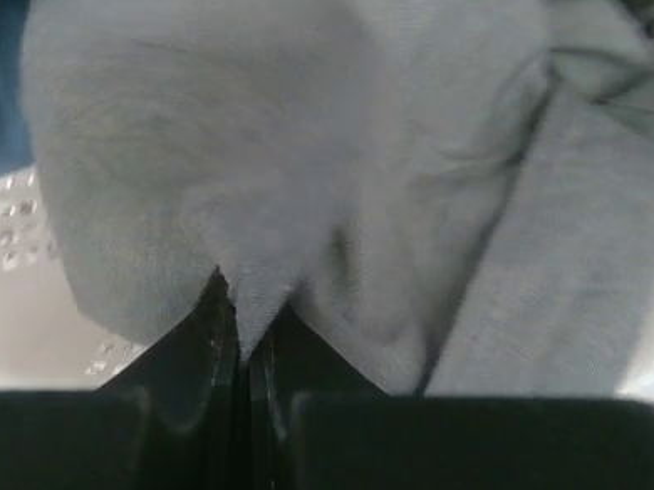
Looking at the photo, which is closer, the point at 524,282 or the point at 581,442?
the point at 581,442

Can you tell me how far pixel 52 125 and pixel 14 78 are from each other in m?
0.033

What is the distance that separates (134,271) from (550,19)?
163 mm

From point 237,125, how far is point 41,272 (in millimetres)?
169

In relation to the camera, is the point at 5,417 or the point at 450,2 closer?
the point at 5,417

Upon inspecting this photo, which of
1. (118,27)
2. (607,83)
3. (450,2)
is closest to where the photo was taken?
(118,27)

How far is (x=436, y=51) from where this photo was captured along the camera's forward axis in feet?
0.493

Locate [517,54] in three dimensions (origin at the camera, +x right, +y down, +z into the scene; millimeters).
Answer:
(46, -47, 163)

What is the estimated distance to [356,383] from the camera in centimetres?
8.6

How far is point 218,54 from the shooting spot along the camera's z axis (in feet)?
0.420

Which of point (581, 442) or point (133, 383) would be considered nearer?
point (581, 442)

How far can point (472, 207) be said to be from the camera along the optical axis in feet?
0.540

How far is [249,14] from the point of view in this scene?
0.423 feet

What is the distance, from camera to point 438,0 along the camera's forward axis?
147 mm

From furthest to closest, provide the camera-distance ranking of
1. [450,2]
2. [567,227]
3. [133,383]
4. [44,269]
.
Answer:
[44,269]
[567,227]
[450,2]
[133,383]

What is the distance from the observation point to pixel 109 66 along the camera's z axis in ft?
0.414

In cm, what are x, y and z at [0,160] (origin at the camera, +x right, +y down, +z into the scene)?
(-8.6, -2.2, 16.4)

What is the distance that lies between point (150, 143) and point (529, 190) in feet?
0.312

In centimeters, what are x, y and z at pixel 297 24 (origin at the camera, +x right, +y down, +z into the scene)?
(-0.6, -4.5, 13.3)

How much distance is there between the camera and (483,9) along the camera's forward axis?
0.154 m

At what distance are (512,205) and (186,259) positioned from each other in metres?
0.084

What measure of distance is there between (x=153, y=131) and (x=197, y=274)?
30mm

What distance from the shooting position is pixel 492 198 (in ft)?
0.550
